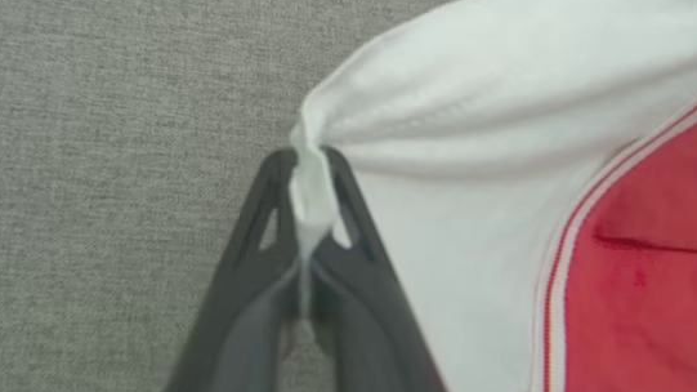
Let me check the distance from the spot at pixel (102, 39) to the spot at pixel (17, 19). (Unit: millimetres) 23 millimetres
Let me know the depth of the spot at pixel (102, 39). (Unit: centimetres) 16.4 centimetres
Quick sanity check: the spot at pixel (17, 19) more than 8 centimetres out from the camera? yes
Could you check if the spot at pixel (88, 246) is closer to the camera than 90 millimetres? no
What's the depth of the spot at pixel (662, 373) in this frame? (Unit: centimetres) 19.7 centimetres
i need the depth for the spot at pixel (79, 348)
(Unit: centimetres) 14.4 centimetres
